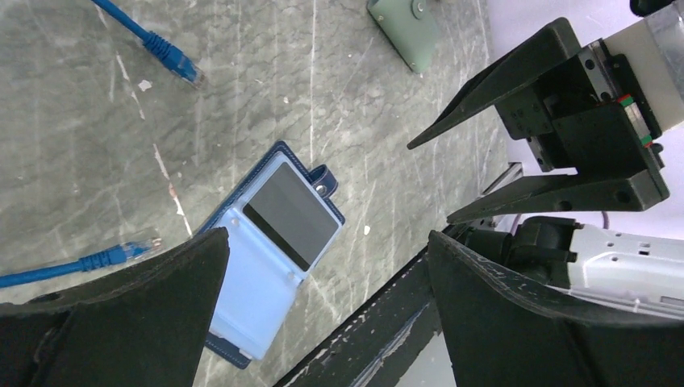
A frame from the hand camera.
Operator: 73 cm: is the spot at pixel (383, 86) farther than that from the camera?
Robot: No
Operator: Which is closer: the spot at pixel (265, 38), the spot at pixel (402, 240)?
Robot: The spot at pixel (265, 38) is closest.
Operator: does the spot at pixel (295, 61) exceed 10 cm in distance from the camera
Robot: Yes
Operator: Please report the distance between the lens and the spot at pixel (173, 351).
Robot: 10.0 cm or so.
